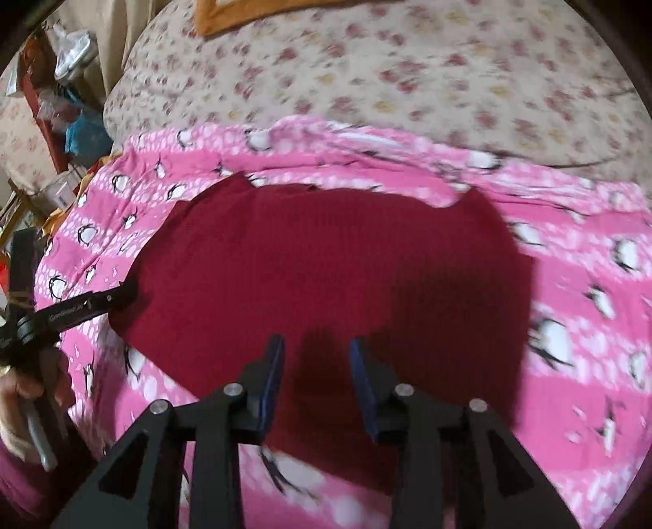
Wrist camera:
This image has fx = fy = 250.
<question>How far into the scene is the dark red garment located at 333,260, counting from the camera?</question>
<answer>188 millimetres</answer>
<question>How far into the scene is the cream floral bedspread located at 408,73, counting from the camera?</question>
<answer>240 millimetres</answer>
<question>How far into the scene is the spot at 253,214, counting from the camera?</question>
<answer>239 millimetres</answer>
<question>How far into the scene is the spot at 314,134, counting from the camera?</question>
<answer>299 millimetres</answer>
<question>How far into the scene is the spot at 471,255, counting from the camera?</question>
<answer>168 millimetres</answer>
